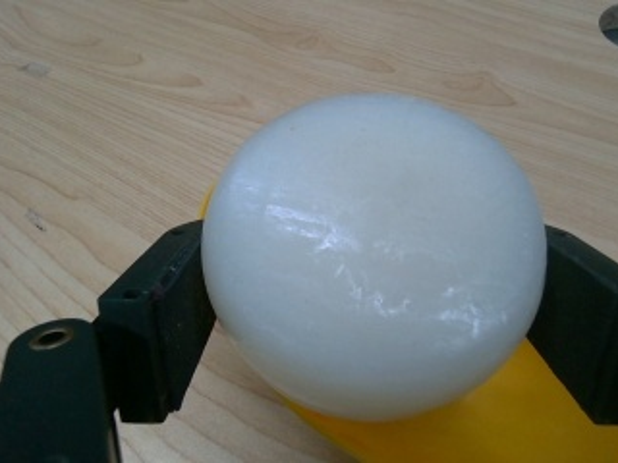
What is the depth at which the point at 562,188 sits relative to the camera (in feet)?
0.597

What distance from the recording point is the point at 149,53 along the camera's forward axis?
10.72 inches

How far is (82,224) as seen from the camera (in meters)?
0.207

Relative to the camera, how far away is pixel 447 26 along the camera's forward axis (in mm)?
249

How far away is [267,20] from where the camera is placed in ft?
0.900

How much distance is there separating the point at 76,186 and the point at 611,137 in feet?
0.874

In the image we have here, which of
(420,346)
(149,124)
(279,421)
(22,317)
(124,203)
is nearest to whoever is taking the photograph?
(420,346)

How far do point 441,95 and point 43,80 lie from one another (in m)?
0.245

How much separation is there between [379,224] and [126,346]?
45mm

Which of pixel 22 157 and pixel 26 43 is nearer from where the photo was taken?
pixel 22 157

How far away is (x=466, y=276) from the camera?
6.5 centimetres

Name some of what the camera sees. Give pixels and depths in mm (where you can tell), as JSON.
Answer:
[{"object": "yellow-orange dish", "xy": [537, 413]}, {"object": "glossy white ball", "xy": [373, 251], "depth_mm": 66}]

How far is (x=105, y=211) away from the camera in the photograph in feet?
0.688

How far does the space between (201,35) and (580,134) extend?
0.229m

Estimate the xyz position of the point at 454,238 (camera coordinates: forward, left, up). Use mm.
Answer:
(67, -24, -1)

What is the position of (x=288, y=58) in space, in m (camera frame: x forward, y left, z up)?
(0.251, 0.012, 0.103)

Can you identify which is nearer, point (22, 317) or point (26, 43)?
point (22, 317)

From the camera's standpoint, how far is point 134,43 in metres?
0.279
